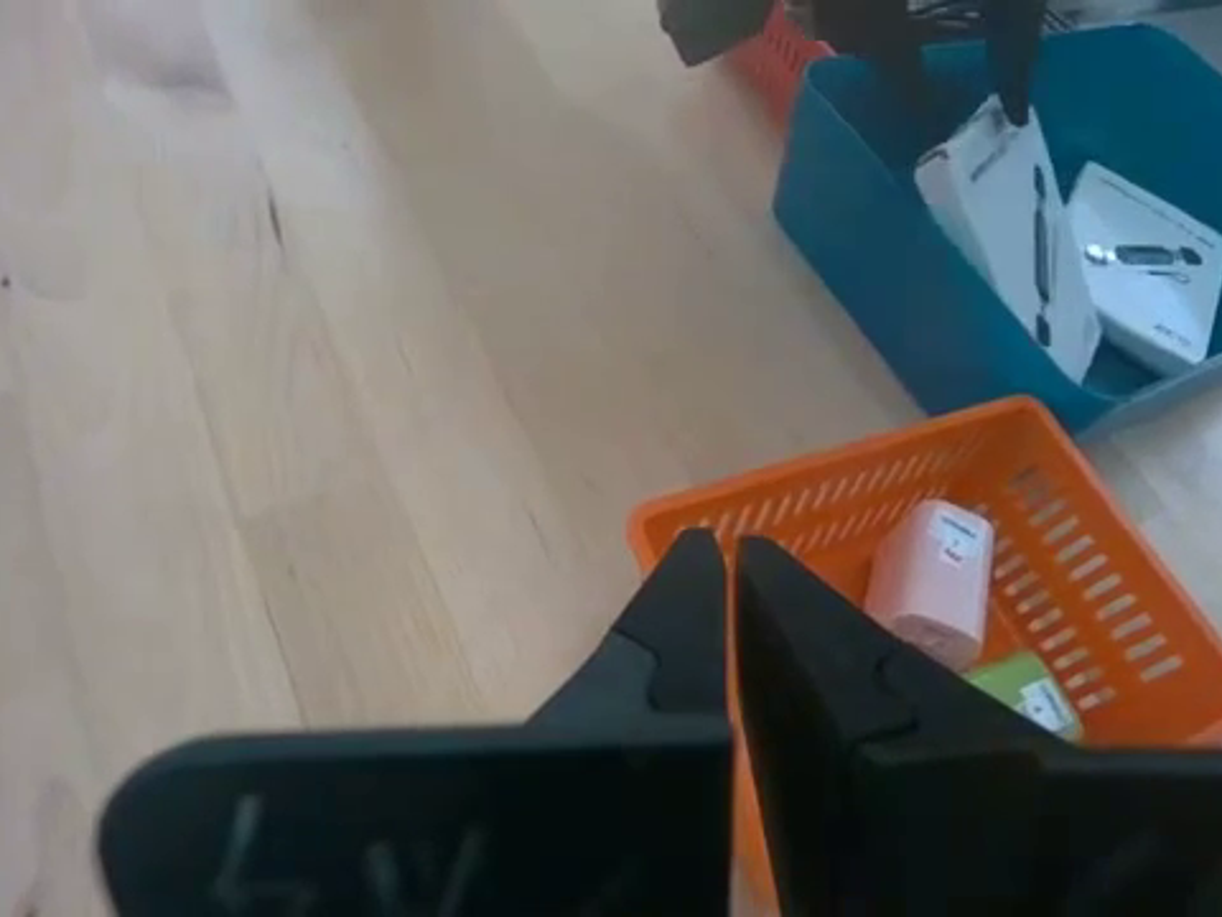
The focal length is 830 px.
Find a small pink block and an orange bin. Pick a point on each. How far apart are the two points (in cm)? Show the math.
Small pink block: at (930, 569), depth: about 24.2 cm
Orange bin: at (1095, 610), depth: about 26.3 cm
Difference across the image: about 6.2 cm
Depth difference = 26.3 - 24.2 = 2.1 cm
Total distance = sqrt(difference across the image^2 + depth difference^2) = sqrt(6.2^2 + 2.1^2) = 6.5 cm
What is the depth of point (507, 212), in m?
0.347
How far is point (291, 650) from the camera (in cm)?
23.0
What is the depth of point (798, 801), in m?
0.076
